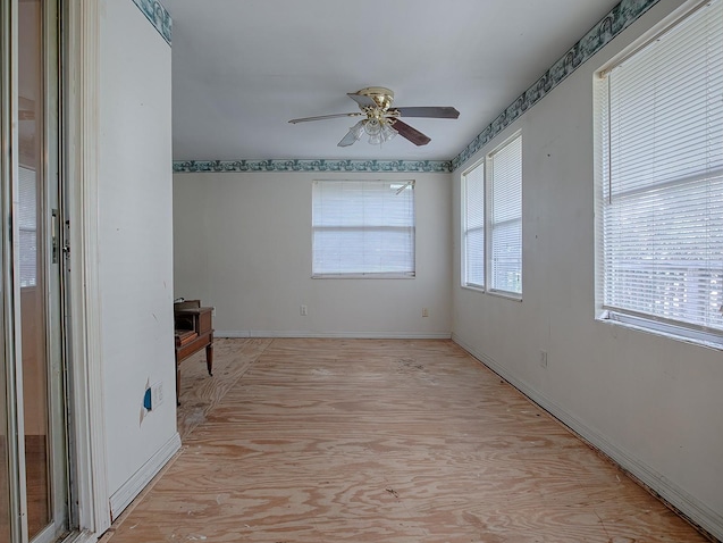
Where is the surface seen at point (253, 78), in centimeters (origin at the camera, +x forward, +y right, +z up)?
(255, -76, 136)

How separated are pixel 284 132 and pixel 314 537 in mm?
3359

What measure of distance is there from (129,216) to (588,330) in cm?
247

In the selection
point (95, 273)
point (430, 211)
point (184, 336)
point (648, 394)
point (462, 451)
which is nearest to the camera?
point (95, 273)

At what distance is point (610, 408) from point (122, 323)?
242cm

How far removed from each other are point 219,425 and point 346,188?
3.32 metres

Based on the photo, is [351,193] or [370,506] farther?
[351,193]

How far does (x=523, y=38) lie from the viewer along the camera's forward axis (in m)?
2.10

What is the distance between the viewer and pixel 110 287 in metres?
1.46

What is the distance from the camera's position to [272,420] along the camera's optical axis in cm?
237

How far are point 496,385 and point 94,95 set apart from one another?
3163 mm

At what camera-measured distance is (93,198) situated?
1.36 m

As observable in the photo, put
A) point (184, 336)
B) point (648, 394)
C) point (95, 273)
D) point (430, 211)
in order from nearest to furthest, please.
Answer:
1. point (95, 273)
2. point (648, 394)
3. point (184, 336)
4. point (430, 211)

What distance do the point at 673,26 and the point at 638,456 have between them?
77.0 inches

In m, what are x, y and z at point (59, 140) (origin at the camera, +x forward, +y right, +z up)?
(1.30, -1.09, 0.47)

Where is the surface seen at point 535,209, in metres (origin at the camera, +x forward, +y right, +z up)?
(2.70, 1.30, 0.46)

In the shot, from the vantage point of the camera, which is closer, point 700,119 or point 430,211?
point 700,119

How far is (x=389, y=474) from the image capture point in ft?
5.83

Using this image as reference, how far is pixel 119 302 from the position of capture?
59.9 inches

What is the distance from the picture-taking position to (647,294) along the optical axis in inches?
68.9

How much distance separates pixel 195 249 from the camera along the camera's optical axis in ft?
15.8

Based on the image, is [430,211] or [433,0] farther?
[430,211]

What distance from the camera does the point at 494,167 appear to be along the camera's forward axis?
3.55 metres
